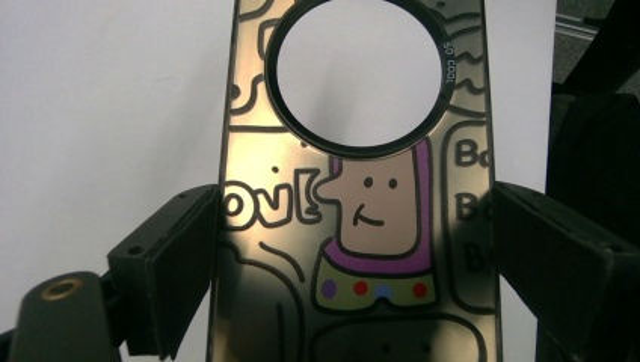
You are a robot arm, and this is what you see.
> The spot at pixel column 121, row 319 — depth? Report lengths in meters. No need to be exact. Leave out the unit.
0.06
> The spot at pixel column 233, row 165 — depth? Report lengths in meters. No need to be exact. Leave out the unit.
0.09
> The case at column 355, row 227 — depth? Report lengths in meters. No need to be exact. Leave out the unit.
0.08
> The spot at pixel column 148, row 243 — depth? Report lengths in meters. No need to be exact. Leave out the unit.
0.06
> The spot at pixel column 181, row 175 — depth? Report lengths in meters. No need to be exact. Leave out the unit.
0.17
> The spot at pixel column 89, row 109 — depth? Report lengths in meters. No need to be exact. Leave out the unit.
0.19
